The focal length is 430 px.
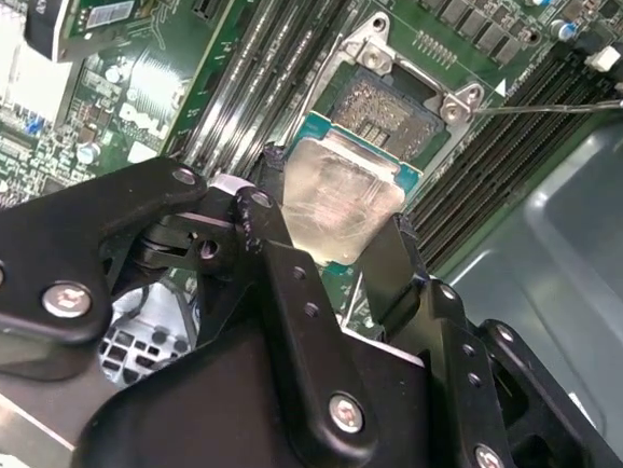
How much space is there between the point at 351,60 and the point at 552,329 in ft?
0.482

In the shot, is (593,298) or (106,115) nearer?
(593,298)

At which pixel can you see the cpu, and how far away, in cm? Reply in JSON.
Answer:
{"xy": [343, 200], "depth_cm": 14.7}

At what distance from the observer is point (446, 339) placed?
95 mm

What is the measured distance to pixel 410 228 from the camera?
5.88 inches

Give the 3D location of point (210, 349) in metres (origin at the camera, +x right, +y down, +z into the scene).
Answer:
(-0.016, 0.019, 0.070)

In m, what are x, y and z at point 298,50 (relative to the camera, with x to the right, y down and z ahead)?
(-0.006, -0.083, 0.191)

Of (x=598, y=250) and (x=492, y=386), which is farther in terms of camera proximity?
(x=598, y=250)

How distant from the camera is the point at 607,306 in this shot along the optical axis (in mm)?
169

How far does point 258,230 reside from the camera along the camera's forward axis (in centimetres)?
9.9

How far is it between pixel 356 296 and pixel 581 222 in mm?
129

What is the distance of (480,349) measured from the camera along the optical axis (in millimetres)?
98

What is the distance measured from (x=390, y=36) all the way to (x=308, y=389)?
172 mm

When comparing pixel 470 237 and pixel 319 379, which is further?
pixel 470 237

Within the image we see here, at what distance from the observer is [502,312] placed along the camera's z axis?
0.698 ft

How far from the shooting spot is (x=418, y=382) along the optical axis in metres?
0.087

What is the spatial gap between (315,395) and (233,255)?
5.2cm

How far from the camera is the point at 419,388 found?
85 millimetres
